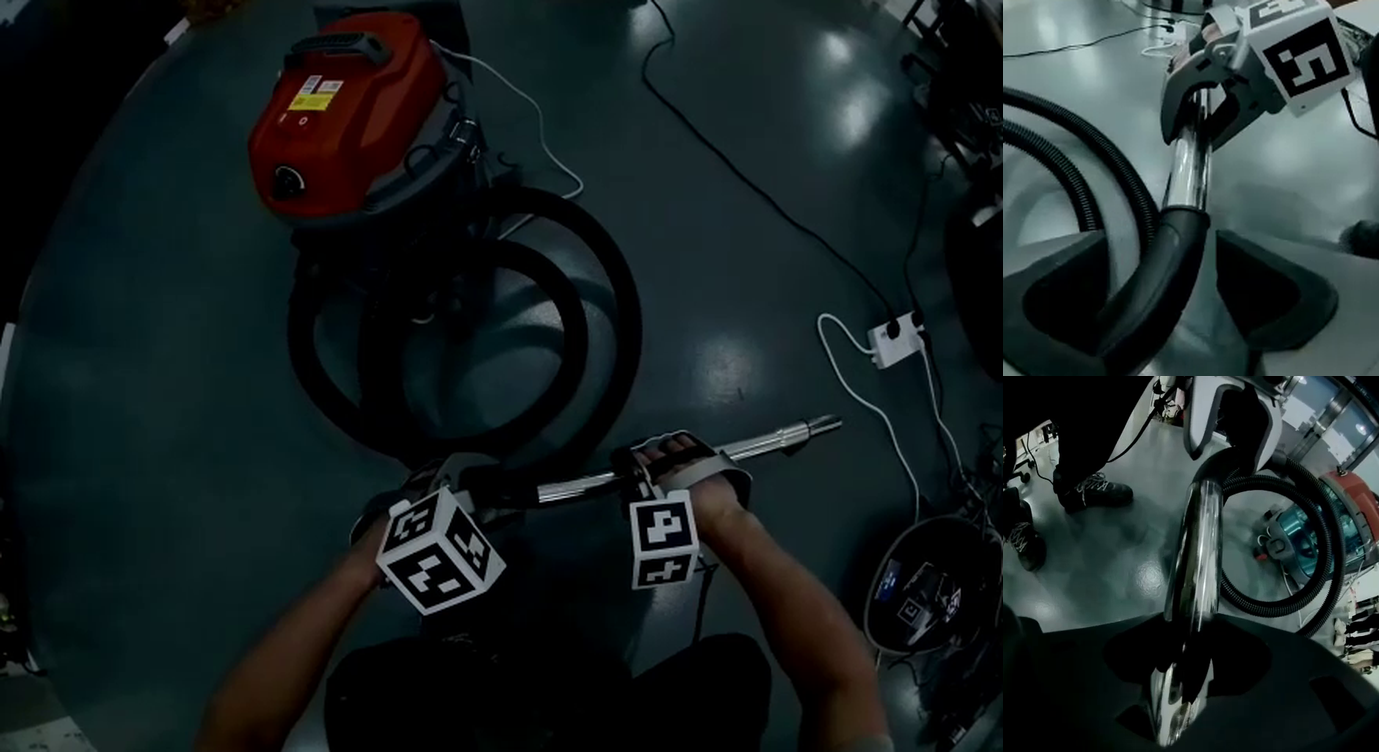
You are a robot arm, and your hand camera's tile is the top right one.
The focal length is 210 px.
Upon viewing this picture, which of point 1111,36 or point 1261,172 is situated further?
point 1111,36

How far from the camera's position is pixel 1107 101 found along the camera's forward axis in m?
0.477

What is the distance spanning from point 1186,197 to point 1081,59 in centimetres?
67.8

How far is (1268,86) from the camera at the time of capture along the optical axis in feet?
0.668

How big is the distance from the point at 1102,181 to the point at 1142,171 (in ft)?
0.259

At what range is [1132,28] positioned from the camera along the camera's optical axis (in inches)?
29.70

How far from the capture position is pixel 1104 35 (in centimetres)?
67.6

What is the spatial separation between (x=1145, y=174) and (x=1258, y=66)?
0.930ft

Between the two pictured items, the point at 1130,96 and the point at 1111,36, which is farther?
the point at 1111,36

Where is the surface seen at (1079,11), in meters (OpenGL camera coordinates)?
(-0.628, 0.988, -0.817)

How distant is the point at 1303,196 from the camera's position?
44.6cm

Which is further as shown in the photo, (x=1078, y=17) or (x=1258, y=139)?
(x=1078, y=17)

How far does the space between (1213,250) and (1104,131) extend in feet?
1.073

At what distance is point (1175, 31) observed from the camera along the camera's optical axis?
0.733 meters

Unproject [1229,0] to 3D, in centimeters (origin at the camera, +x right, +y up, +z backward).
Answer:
(44.9, 176.0, -151.7)

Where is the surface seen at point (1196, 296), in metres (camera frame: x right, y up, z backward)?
(0.011, -0.160, -0.312)

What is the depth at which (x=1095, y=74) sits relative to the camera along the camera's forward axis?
0.527 metres

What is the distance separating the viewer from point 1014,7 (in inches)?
31.14

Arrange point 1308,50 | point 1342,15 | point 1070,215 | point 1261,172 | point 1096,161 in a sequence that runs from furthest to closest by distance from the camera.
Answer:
point 1342,15, point 1261,172, point 1096,161, point 1070,215, point 1308,50

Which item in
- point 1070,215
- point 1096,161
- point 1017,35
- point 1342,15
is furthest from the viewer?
point 1342,15

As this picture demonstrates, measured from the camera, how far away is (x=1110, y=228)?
335 mm

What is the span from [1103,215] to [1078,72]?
1.549 ft

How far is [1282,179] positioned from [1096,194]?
0.381 metres
